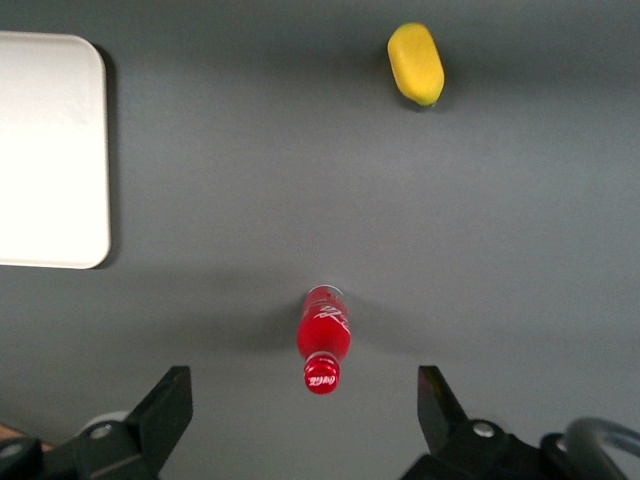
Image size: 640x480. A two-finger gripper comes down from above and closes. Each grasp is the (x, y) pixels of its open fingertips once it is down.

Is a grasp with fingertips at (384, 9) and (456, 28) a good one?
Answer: No

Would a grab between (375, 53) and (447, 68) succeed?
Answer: Yes

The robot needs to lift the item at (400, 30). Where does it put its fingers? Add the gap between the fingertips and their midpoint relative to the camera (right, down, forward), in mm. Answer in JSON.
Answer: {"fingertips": [[375, 73], [447, 63]], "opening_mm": 81, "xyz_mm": [96, -190, 424]}

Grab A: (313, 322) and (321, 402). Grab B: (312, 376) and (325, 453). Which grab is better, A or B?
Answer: A

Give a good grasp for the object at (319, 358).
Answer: [[292, 362], [351, 363]]

